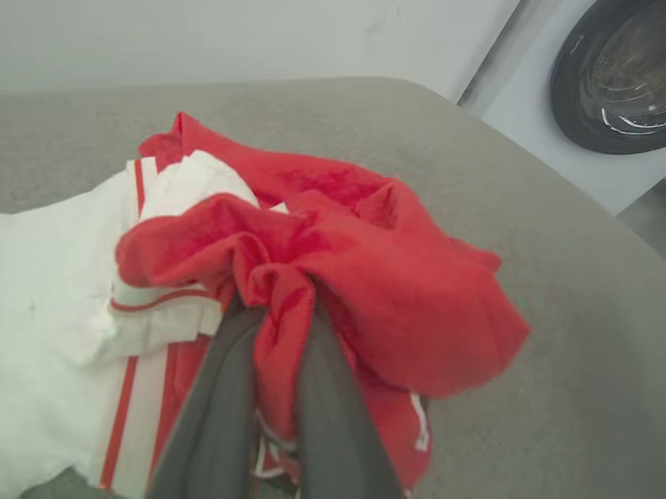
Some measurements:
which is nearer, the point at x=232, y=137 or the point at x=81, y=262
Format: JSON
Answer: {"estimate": "point at x=81, y=262"}
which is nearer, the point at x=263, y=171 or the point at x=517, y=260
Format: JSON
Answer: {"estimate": "point at x=263, y=171"}
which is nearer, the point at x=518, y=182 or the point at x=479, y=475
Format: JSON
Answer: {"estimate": "point at x=479, y=475"}
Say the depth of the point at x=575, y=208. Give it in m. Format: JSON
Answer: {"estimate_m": 0.412}
